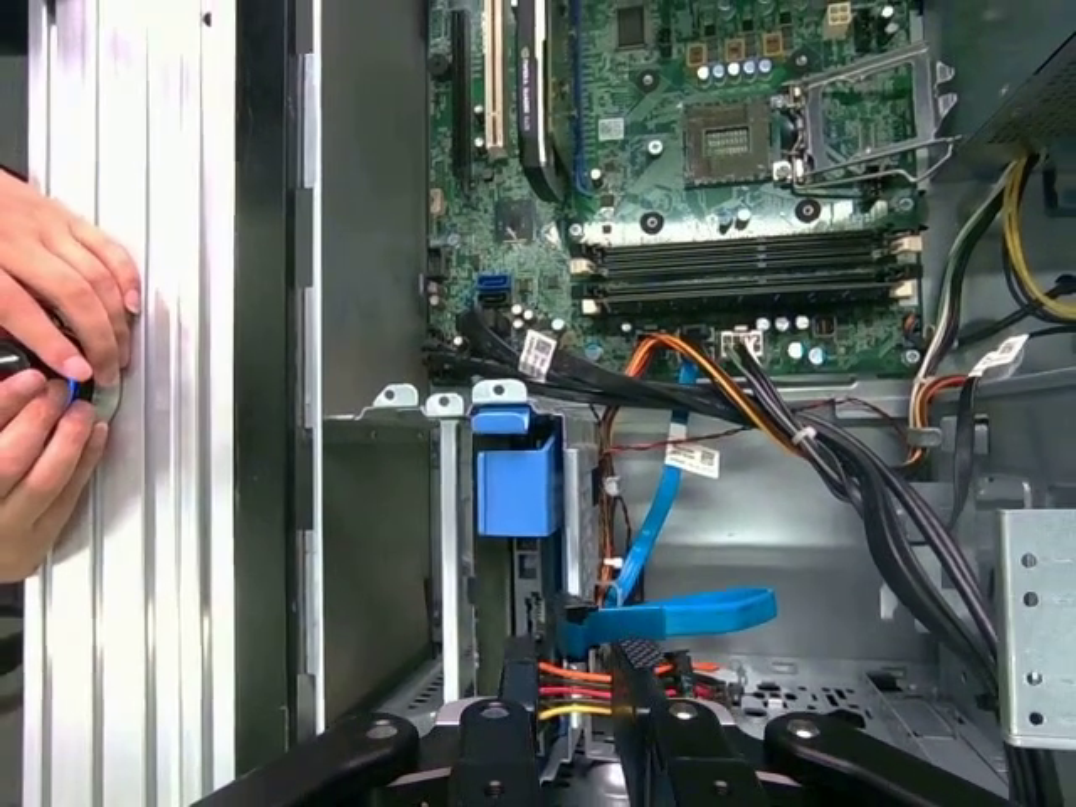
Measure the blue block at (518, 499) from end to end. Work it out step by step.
Real size ≈ 2.6 cm
Edges: (516, 451), (520, 536)
Apparent size = √((520 - 516)² + (536 - 451)²) = 85 px
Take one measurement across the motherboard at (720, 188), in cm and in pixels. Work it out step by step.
Real size ≈ 24.6 cm
Edges: (431, 188), (918, 188)
Apparent size = 918 - 431 = 487 px
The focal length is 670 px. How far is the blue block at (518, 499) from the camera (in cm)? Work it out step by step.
Distance = focal length × real size / apparent size = 670 × 2.6 / 85 = 20.5 cm
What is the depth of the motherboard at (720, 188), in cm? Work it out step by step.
Distance = focal length × real size / apparent size = 670 × 24.6 / 487 = 33.8 cm
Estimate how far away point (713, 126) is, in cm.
33.6
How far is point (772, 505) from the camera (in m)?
0.342
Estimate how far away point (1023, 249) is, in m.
0.313
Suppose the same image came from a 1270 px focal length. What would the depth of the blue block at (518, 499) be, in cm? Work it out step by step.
Distance = focal length × real size / apparent size = 1270 × 2.6 / 85 = 38.8 cm
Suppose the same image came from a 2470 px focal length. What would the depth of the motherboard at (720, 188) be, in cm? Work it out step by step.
Distance = focal length × real size / apparent size = 2470 × 24.6 / 487 = 124.8 cm
